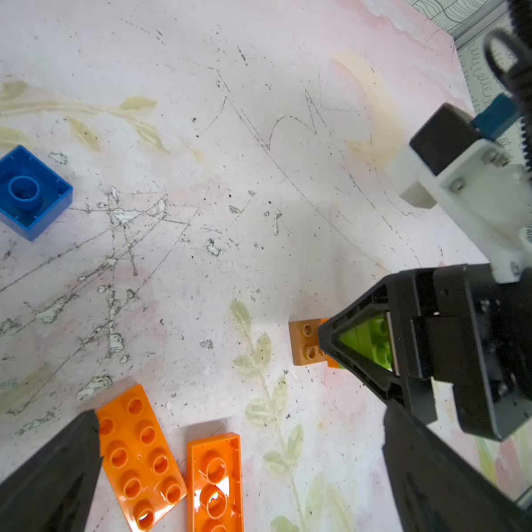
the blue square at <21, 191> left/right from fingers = left: 11.6cm
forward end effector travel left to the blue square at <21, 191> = 9.3cm
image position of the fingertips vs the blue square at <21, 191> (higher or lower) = lower
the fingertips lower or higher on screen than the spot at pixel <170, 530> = higher
